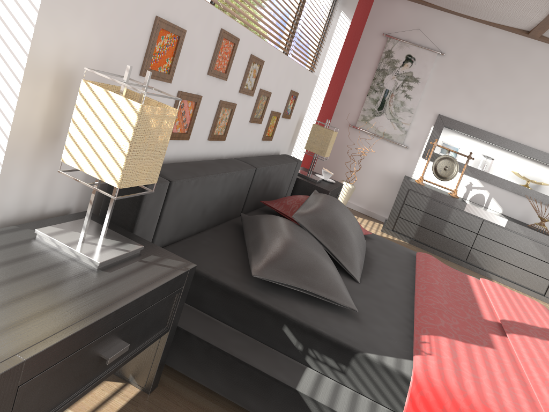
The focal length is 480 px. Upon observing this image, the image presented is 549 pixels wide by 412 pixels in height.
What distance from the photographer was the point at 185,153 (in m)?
2.11

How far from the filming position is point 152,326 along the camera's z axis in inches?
51.4

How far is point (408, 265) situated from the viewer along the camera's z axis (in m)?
2.81

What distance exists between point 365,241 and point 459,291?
1.92 feet

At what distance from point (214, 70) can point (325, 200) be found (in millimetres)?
890

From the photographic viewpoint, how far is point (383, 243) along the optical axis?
3.12 m

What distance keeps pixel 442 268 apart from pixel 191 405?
1889 millimetres

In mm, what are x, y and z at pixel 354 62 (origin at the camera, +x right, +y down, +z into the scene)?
(911, -1642, 5443)

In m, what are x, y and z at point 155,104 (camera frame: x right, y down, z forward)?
(-0.32, -0.27, 1.29)

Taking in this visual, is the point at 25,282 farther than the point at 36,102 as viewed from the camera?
No

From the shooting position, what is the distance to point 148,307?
1.21 m

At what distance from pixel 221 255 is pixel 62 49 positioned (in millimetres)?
958

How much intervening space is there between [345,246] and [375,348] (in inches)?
27.5

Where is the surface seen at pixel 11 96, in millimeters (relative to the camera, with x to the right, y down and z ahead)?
(-634, -264, 1146)

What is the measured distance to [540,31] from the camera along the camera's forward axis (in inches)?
175

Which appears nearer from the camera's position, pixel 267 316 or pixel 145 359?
pixel 145 359

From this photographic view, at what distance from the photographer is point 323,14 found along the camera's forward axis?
4.52 meters

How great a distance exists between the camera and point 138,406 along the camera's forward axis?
141 centimetres

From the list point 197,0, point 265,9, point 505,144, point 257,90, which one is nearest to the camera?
point 197,0

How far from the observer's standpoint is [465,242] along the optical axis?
15.8 ft

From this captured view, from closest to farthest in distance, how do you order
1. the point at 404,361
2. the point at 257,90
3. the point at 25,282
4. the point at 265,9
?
the point at 25,282 < the point at 404,361 < the point at 257,90 < the point at 265,9

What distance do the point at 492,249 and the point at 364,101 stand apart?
2.11 metres

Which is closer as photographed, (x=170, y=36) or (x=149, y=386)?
(x=149, y=386)
